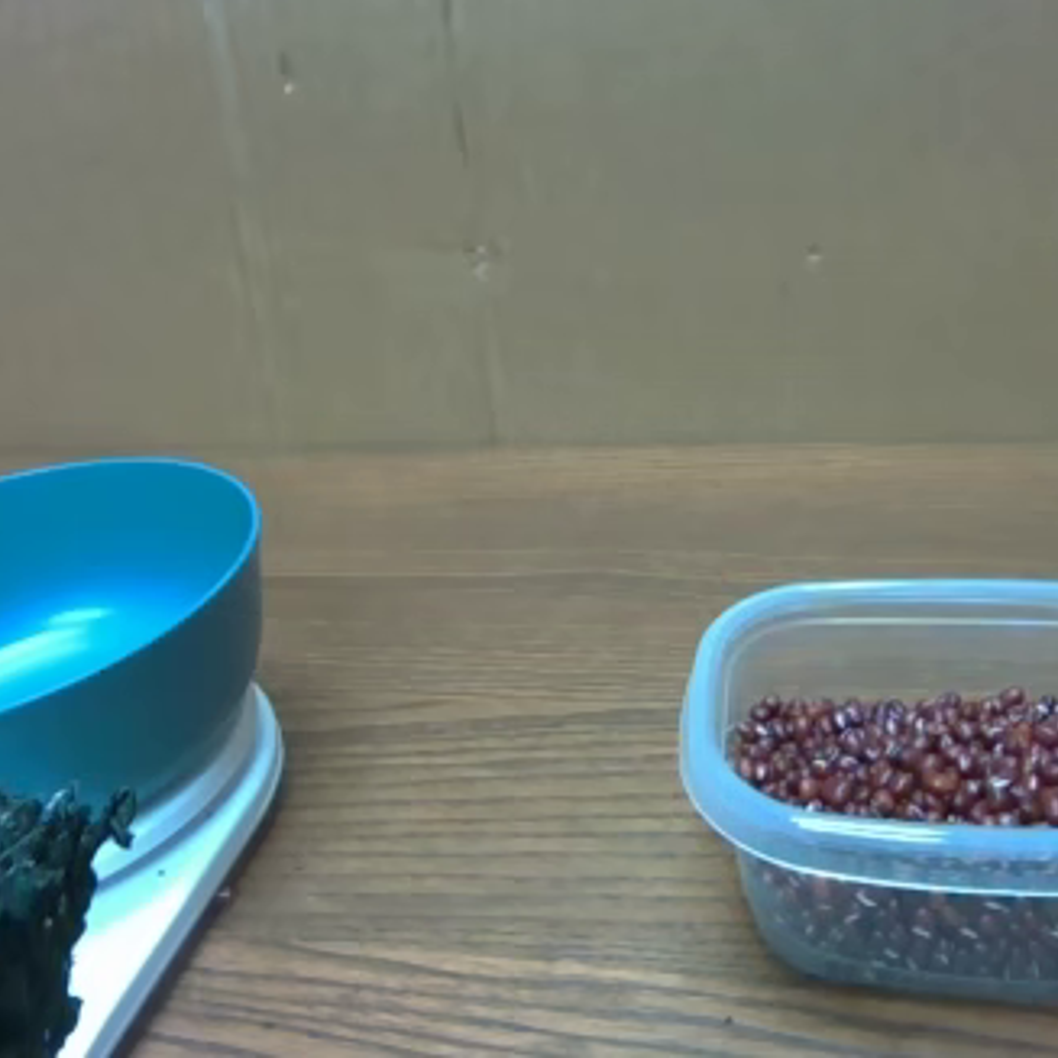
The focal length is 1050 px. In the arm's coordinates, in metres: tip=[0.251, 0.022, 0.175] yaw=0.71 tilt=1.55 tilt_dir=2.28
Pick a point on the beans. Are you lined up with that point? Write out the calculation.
Beans: at (975, 752)
Going straight down, the gripper lands: below the image
Offset right in the image ~ 0.098 m
Offset up in the image ~ 0.173 m
Image right, in the arm's axes = (cos(yaw), sin(yaw)) = (cos(0.71), sin(0.71)) = (0.758, 0.652)
Image up, in the arm's axes = (-sin(yaw), cos(yaw)) = (-0.652, 0.758)
Move = offset right * image right + offset up * image up = 0.098 * (0.758, 0.652) + 0.173 * (-0.652, 0.758) = (-0.039, 0.195) m
New position = tip + move = (0.251, 0.022) + (-0.039, 0.195) = (0.212, 0.217) m
Length of the move = sqrt((-0.039)**2 + 0.195**2) = 0.199 m
Lined up (within 0.02 m)? 0.199 >= 0.02, so no
